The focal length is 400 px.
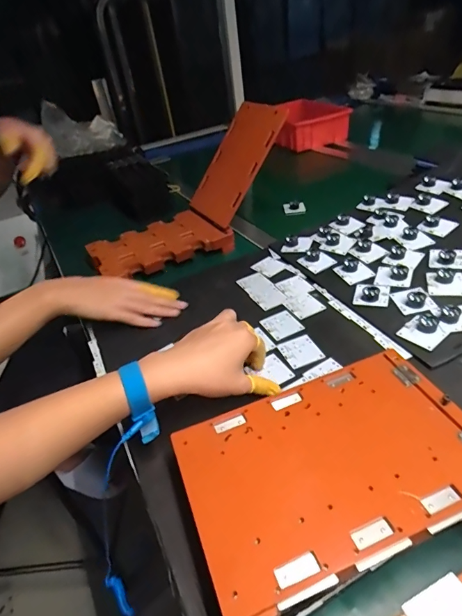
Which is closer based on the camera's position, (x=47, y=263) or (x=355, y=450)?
(x=355, y=450)

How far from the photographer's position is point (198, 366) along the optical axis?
39.0 cm

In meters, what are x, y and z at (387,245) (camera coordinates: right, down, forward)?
(0.249, -0.099, 0.637)

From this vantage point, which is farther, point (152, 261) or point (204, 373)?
point (152, 261)

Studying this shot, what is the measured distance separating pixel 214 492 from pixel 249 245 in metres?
0.486

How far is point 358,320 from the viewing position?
531 millimetres

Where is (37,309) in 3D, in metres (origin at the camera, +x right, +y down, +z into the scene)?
(-0.255, 0.001, 0.528)

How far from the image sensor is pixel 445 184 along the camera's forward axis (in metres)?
0.716

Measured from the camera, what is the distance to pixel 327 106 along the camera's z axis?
132.8cm

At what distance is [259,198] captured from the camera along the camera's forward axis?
1284 mm

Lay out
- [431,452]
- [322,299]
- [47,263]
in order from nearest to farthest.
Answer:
[431,452], [322,299], [47,263]

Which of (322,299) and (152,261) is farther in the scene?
(152,261)

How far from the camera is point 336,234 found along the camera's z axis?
2.186 ft

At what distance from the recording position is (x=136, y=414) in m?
0.376

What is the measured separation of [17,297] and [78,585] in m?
0.870

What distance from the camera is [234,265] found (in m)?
0.678

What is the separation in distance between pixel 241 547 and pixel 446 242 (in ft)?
1.738

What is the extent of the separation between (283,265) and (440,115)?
1.056 metres

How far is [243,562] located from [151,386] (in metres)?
0.161

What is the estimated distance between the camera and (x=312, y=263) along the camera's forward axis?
2.080 feet

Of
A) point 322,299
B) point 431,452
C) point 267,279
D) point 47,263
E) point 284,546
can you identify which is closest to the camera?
point 284,546

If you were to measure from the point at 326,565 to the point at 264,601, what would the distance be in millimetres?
48

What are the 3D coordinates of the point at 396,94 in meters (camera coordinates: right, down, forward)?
(0.616, -0.794, 1.495)
